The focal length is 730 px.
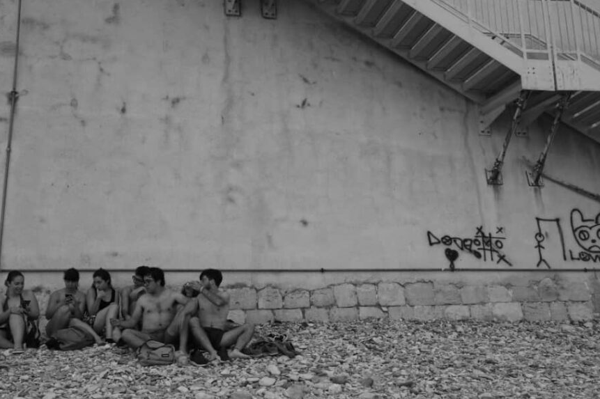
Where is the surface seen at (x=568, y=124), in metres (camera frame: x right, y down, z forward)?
(4.61, -1.29, 12.56)

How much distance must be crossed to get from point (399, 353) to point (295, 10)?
5968 millimetres

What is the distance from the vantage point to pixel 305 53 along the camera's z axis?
12.0 metres

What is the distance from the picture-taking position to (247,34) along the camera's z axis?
11.9 metres

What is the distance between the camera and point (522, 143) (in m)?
12.6

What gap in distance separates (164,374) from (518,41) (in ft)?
26.2

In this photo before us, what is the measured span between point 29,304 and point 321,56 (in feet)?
19.7

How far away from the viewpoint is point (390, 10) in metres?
11.3

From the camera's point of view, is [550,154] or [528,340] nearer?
[528,340]

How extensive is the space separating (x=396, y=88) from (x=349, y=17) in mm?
1419

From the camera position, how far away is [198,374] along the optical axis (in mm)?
8351

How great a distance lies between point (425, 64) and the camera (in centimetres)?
1225

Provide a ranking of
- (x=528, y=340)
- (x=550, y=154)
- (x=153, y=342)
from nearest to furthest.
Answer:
(x=153, y=342)
(x=528, y=340)
(x=550, y=154)

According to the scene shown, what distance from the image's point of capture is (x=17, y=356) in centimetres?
878

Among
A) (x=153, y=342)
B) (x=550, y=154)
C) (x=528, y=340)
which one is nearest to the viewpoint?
(x=153, y=342)

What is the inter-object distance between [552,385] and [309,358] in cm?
294

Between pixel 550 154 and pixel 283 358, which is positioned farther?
pixel 550 154

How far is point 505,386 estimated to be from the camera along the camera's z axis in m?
8.64

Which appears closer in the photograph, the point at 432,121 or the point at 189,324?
the point at 189,324

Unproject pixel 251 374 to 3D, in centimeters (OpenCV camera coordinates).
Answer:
(-56, 203, 839)

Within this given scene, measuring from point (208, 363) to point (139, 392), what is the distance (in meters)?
1.16

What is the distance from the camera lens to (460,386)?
848 centimetres

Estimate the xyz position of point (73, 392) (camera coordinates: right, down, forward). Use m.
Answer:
(-2.41, 2.05, 7.68)
